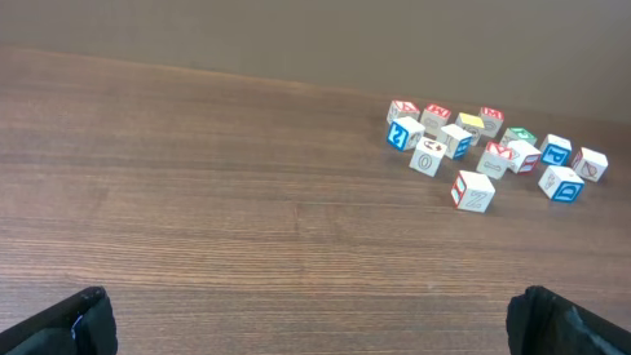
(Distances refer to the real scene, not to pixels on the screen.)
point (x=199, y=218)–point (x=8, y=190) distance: 153 mm
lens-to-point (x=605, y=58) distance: 666 mm
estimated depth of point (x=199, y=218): 352 mm
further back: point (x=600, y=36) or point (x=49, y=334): point (x=600, y=36)
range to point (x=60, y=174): 362 mm
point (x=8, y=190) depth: 337 mm
